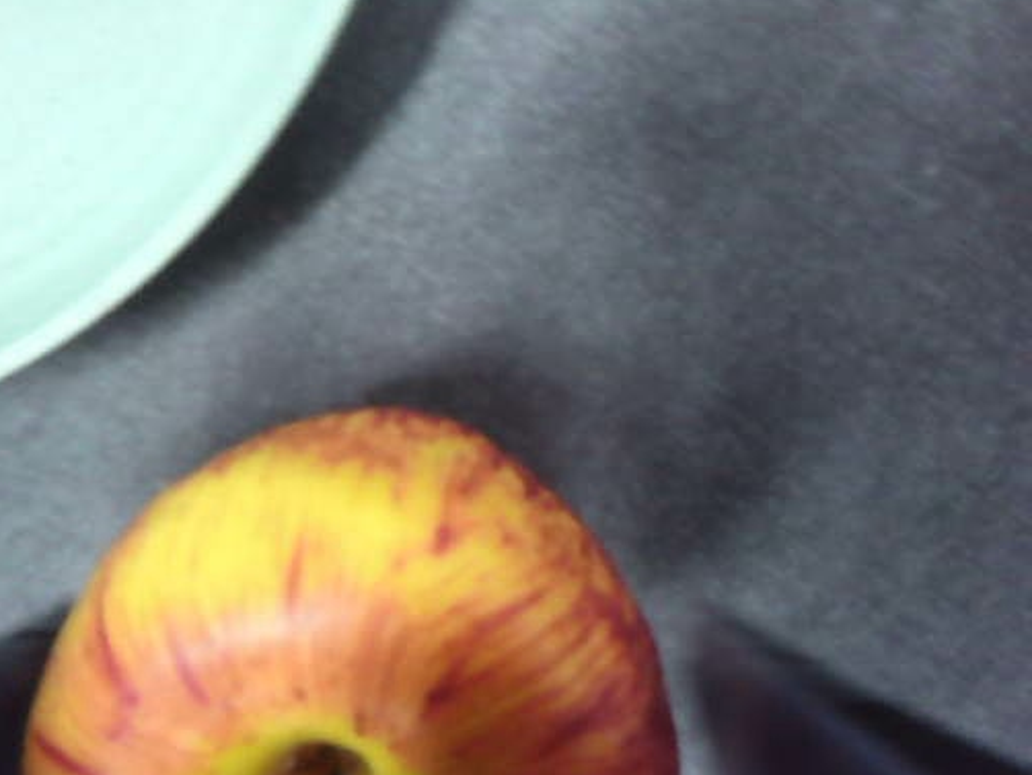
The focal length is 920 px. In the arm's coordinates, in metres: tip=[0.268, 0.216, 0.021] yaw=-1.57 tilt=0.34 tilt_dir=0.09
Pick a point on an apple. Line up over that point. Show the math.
Apple: pixel (356, 638)
Going straight down, the gripper lands at: (389, 626)
Offset right in the image: about -0.002 m
Offset up in the image: about 0.011 m
Image right, in the arm's axes = (cos(yaw), sin(yaw)) = (cos(-1.57), sin(-1.57)) = (0.001, -1.000)
Image up, in the arm's axes = (-sin(yaw), cos(yaw)) = (1.000, 0.001)
Move = offset right * image right + offset up * image up = -0.002 * (0.001, -1.000) + 0.011 * (1.000, 0.001) = (0.011, 0.002) m
Goal = tip + move = (0.268, 0.216) + (0.011, 0.002) = (0.279, 0.218) m
Length of the move = sqrt(0.011^2 + 0.002^2) = 0.011 m
Lined up before the move (within 0.02 m)? 0.011 < 0.02, so yes
